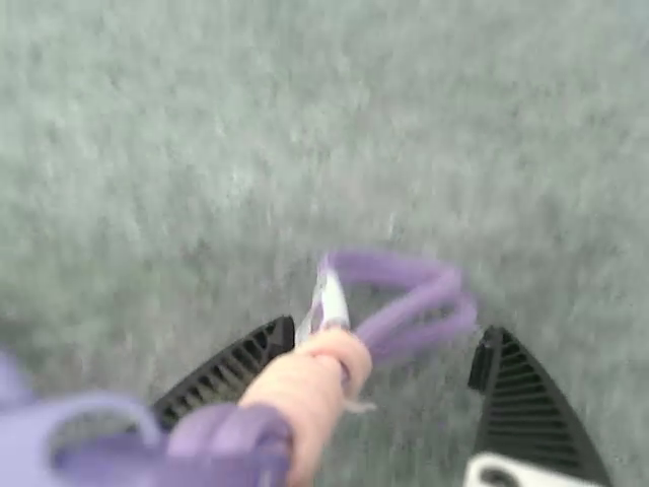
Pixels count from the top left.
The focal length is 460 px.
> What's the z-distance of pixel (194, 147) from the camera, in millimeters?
199 millimeters from the camera.
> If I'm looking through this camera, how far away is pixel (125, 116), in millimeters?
Estimated at 205 millimeters.
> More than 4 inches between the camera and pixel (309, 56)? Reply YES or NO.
YES
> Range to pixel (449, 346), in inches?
I'd say 6.6 inches.
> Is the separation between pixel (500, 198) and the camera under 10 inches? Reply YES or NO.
YES
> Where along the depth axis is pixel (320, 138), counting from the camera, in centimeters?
Roughly 20.2 centimeters from the viewpoint.
